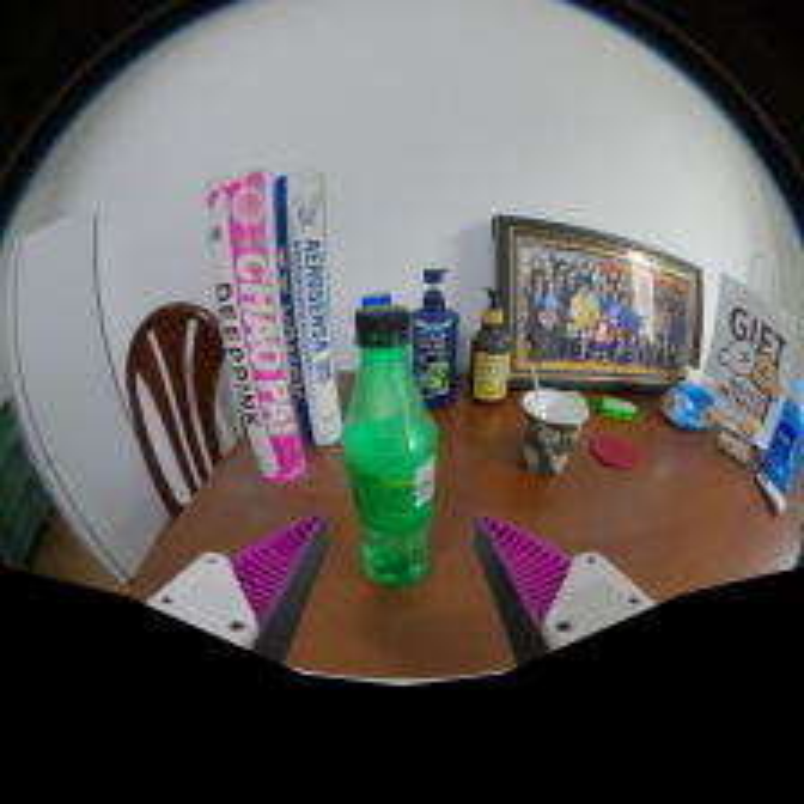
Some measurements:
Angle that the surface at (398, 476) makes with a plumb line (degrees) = 6
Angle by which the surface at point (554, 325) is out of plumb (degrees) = 11
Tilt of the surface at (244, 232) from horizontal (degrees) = 89
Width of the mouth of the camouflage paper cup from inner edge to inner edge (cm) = 8
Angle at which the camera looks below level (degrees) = 28
